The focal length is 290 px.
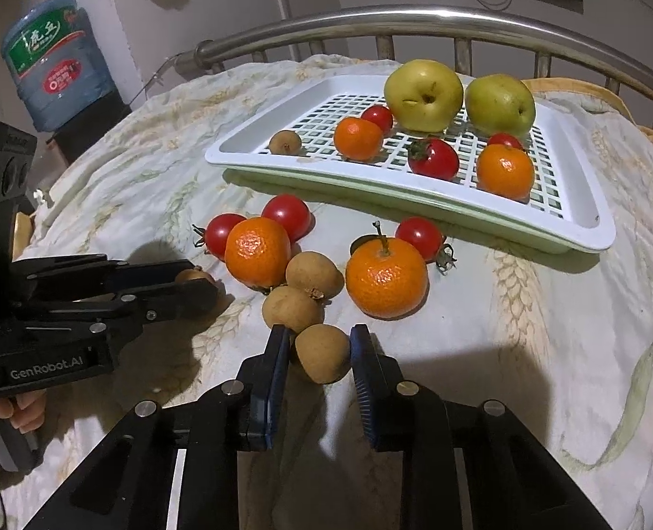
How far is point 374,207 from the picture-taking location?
0.187m

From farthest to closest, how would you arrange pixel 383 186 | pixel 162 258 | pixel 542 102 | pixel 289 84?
pixel 289 84 → pixel 542 102 → pixel 162 258 → pixel 383 186

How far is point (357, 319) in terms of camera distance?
0.453 feet

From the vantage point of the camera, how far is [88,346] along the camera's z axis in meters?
0.071

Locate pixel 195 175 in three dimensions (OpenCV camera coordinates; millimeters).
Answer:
(-133, -91, 264)

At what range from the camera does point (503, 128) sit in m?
0.190

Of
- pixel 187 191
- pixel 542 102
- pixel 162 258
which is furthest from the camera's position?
pixel 542 102

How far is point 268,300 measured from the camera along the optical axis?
0.442 feet

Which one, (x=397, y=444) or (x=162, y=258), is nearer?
(x=397, y=444)

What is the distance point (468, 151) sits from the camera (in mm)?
217

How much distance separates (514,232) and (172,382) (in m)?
0.200

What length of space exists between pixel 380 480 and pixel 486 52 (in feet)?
5.189

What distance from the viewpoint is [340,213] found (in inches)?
7.39

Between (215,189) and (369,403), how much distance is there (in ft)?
0.734

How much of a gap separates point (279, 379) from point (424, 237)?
0.103 meters

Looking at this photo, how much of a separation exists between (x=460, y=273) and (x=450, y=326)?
0.034m

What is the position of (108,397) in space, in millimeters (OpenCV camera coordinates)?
(-124, 78, 120)

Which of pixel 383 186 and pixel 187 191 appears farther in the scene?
pixel 187 191

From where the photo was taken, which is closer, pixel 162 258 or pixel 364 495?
pixel 364 495

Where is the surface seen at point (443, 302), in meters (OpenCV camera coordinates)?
(0.059, 0.019, 0.137)

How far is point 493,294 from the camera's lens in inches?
5.28

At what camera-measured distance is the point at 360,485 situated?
0.088 meters

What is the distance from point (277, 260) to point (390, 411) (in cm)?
9.5
